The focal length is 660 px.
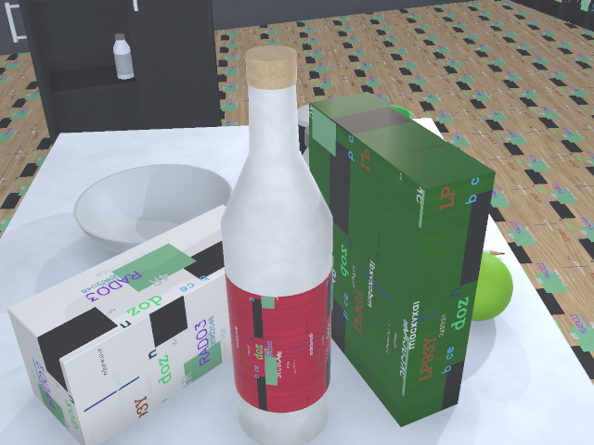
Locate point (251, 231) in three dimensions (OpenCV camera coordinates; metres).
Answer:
(-0.028, 0.006, 0.417)

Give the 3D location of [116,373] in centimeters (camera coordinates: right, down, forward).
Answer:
(-13.7, 11.5, 50.4)

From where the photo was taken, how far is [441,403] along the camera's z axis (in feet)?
1.766

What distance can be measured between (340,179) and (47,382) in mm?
278

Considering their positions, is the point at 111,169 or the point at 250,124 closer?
the point at 250,124

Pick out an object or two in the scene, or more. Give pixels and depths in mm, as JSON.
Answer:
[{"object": "box", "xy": [400, 248], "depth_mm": 460}, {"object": "bowl", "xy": [147, 203], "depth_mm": 814}, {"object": "bottle", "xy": [278, 267], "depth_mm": 422}]

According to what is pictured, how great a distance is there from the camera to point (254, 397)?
492mm

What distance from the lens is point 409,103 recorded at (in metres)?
2.772

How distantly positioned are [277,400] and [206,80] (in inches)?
73.66

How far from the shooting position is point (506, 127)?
8.370 ft

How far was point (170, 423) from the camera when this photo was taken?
0.537 metres

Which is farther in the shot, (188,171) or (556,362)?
(188,171)

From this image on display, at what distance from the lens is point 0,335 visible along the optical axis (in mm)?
631

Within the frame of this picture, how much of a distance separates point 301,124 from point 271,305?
0.381 meters

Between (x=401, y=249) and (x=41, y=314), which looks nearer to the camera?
(x=401, y=249)

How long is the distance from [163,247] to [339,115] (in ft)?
0.644

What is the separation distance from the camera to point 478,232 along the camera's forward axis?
455 millimetres

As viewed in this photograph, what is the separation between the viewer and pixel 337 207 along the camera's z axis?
538mm
